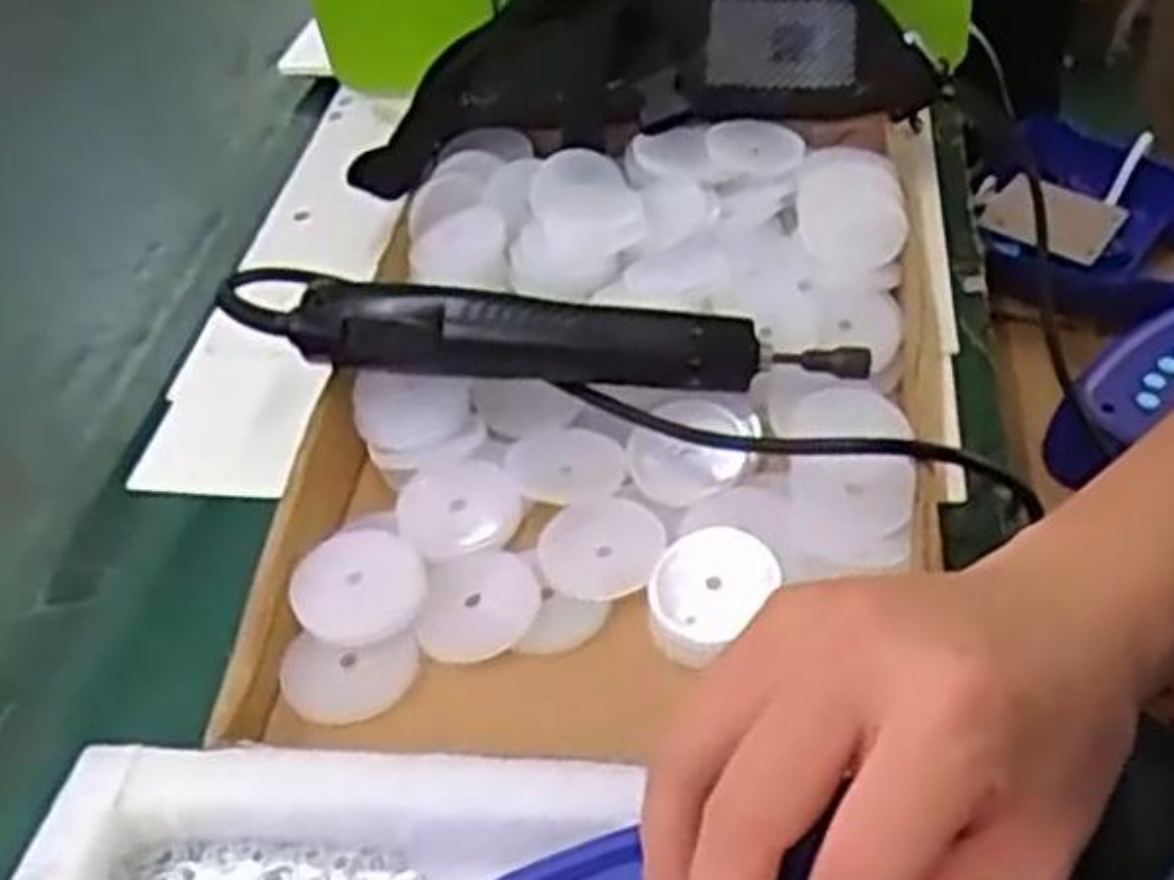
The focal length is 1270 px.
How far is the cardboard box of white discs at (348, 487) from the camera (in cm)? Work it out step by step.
Opposite edges: (203, 734), (958, 329)
Actual size ≈ 38.4 cm
Apparent size = √((958 - 203)² + (734 - 329)²) = 857 px
Distance = focal length · actual size / apparent size = 1270 · 38.4 / 857 = 56.9 cm
